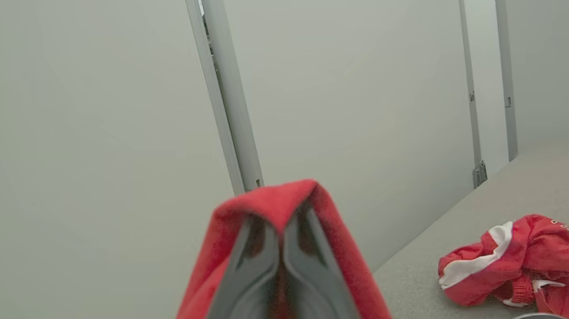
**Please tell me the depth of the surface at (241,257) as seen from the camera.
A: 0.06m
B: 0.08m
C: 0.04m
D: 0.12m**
B

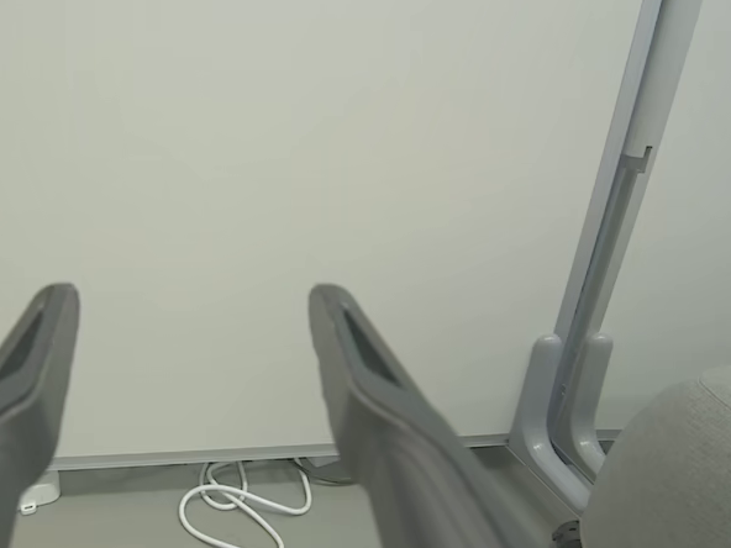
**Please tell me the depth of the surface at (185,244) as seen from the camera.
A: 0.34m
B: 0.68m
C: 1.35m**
B

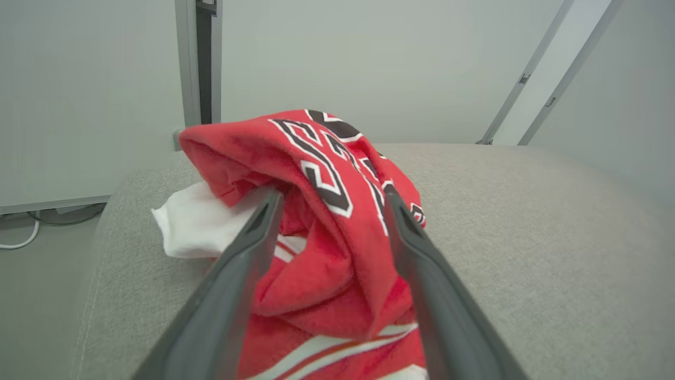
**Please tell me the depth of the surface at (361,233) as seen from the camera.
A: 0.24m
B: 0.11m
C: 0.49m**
B

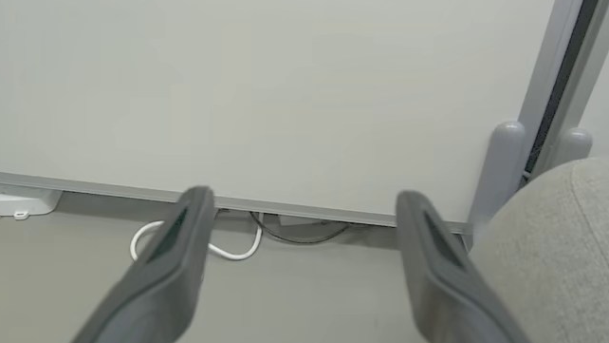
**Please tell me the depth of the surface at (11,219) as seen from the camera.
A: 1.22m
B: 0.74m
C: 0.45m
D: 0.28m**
B

